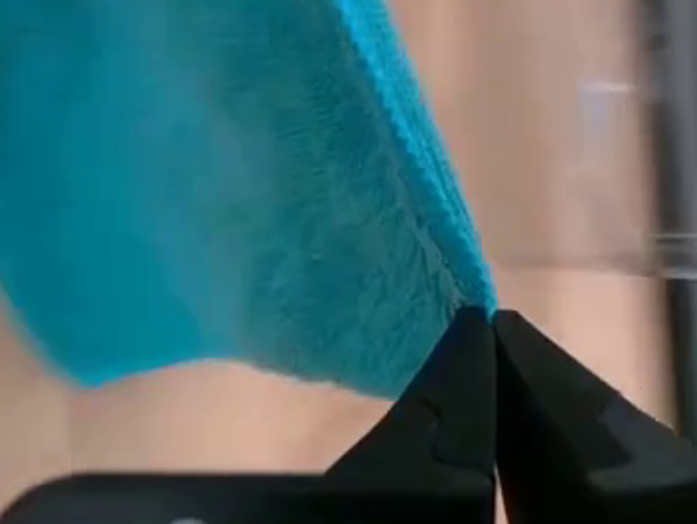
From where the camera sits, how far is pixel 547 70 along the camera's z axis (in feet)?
1.40

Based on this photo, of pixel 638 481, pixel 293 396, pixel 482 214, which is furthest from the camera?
pixel 482 214

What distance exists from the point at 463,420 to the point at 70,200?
0.26m

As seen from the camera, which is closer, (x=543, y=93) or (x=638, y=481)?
(x=638, y=481)

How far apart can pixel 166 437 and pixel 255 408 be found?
43mm

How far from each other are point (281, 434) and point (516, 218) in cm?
19.6

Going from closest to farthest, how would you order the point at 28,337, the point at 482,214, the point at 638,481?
the point at 638,481 → the point at 28,337 → the point at 482,214

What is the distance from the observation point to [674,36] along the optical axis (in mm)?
470

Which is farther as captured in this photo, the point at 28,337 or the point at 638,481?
the point at 28,337

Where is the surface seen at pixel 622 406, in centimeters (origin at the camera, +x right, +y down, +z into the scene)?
(3.2, 1.7, 7.1)

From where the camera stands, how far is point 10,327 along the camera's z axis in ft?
0.95

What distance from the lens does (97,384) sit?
30.1 centimetres

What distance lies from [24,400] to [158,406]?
5.5 cm

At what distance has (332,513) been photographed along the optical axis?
0.116 feet

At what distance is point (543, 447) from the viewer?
0.210 feet

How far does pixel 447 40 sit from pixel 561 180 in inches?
4.82

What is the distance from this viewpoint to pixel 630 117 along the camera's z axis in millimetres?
459

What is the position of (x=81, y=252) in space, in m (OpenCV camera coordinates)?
(-0.113, -0.005, 0.288)

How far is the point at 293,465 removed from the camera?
0.34 meters

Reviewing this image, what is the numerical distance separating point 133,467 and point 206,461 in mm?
32

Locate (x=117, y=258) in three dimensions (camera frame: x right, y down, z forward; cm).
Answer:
(-9.7, -0.2, 28.5)

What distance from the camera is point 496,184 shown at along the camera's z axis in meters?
0.40

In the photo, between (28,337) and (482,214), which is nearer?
(28,337)
